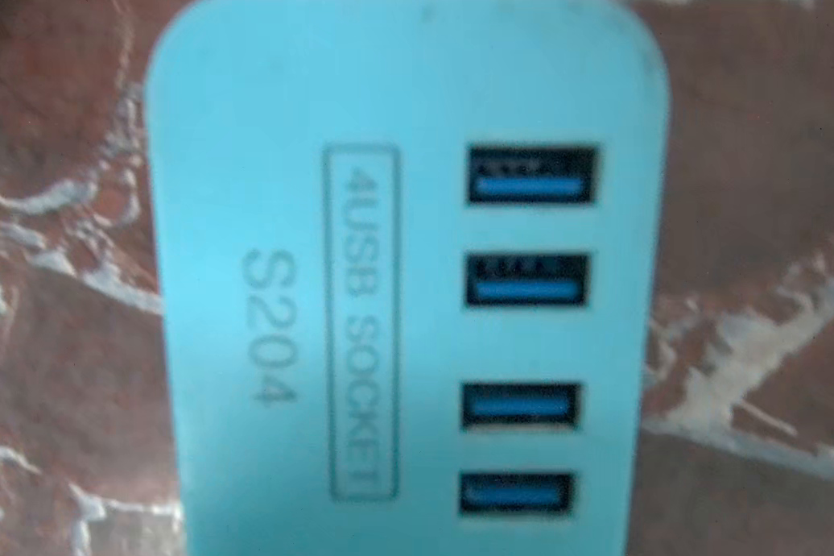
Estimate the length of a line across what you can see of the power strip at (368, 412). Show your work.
Real size ≈ 4.8 cm
Edge pixels: (174, 412), (637, 412)
Size in the image = 637 − 174 = 463 px
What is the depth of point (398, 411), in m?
0.056
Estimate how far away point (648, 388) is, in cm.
9.5
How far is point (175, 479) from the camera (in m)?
0.105
